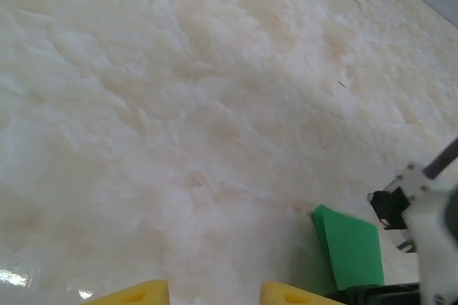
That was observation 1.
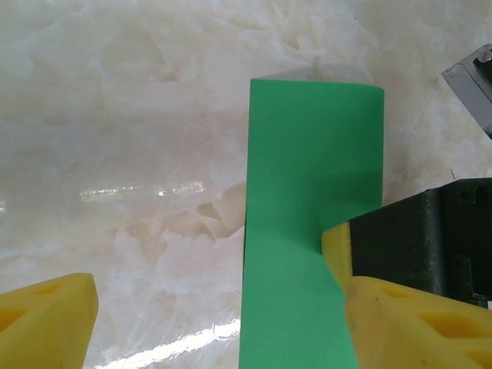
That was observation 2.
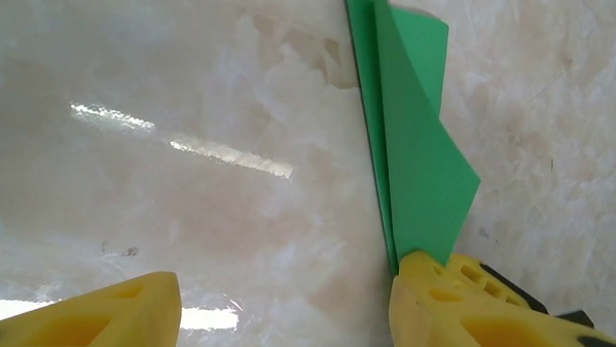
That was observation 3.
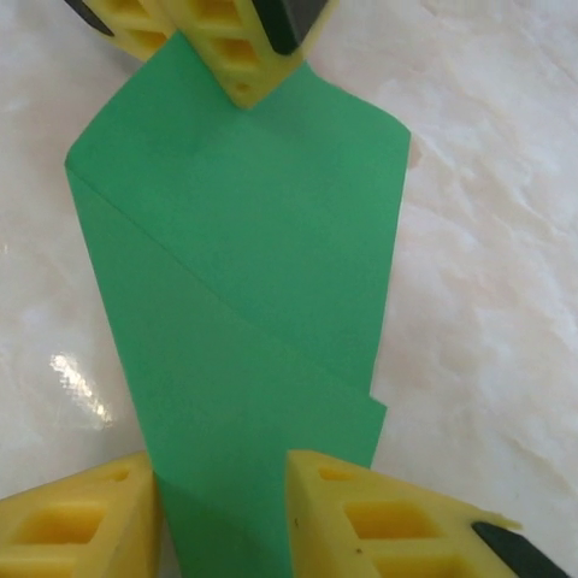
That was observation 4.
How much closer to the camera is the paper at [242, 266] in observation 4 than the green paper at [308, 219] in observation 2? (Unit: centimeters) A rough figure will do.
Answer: 8 centimeters
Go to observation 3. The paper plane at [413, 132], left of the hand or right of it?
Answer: right
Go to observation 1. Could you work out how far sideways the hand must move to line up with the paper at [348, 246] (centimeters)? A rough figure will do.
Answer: right 12 centimeters
